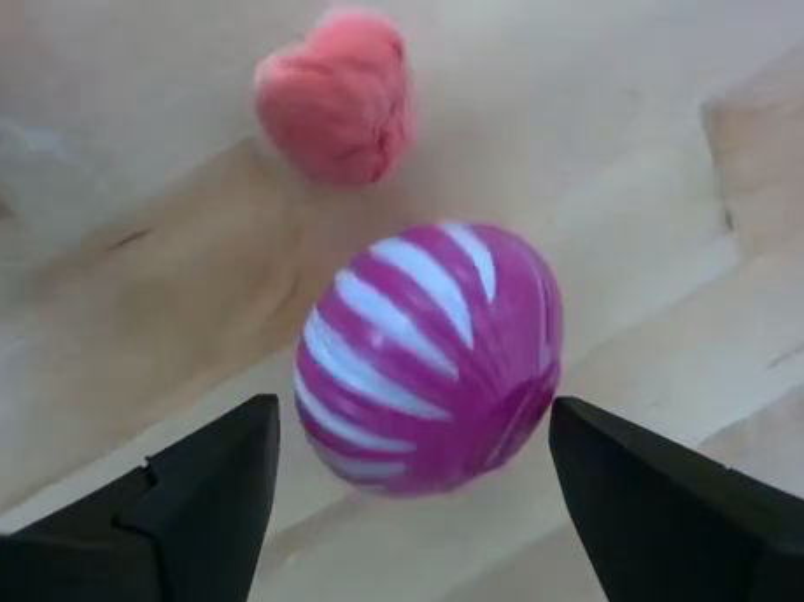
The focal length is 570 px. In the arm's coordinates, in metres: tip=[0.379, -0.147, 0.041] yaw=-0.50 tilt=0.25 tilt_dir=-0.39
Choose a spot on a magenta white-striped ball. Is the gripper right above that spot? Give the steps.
Magenta white-striped ball: at (426, 357)
Where the gripper would land: (418, 419)
Gap right in the picture ~ -0.005 m
Gap up in the picture ~ 0.019 m
Picture right, in the arm's axes = (cos(yaw), sin(yaw)) = (cos(-0.50), sin(-0.50)) = (0.878, -0.479)
Picture up, in the arm's axes = (-sin(yaw), cos(yaw)) = (0.479, 0.878)
Move = gap right * picture right + gap up * picture up = -0.005 * (0.878, -0.479) + 0.019 * (0.479, 0.878) = (0.005, 0.019) m
Target = tip + move = (0.379, -0.147) + (0.005, 0.019) = (0.384, -0.128) m
Length of the move = sqrt(0.005**2 + 0.019**2) = 0.01965 m
Lined up (within 0.02 m)? 0.01965 < 0.02, so yes
